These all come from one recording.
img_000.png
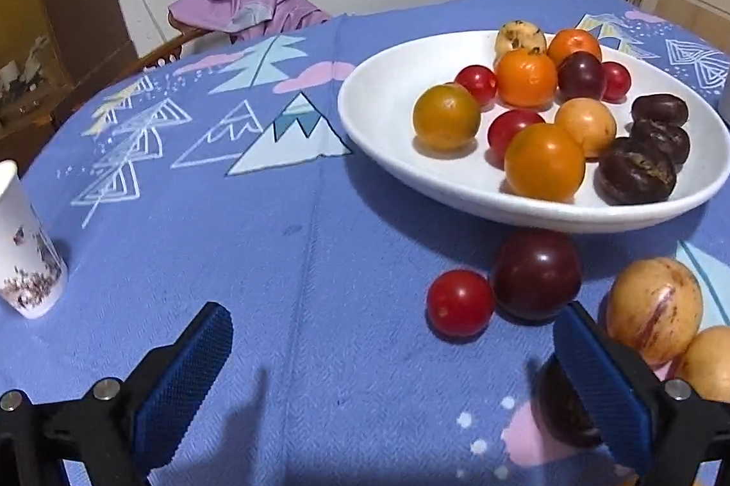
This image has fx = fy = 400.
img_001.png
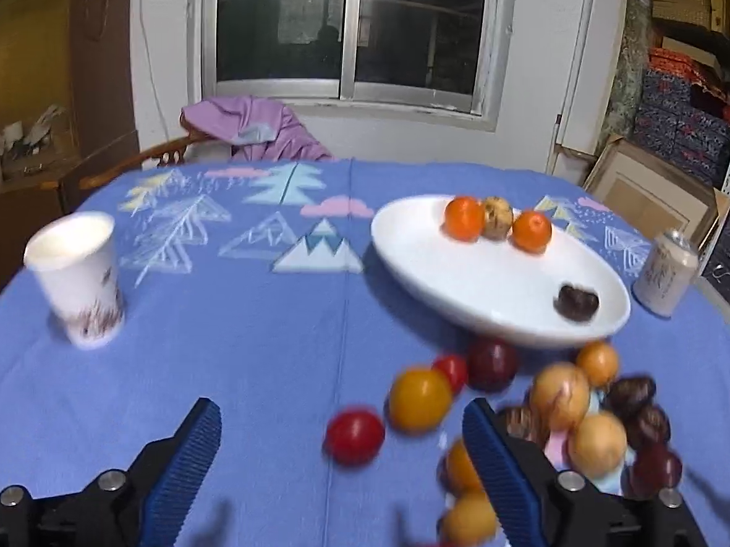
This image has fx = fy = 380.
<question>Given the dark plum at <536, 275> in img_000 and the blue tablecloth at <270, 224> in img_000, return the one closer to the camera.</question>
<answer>The dark plum</answer>
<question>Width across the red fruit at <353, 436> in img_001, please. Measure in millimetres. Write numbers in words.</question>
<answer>Thirty-four millimetres</answer>
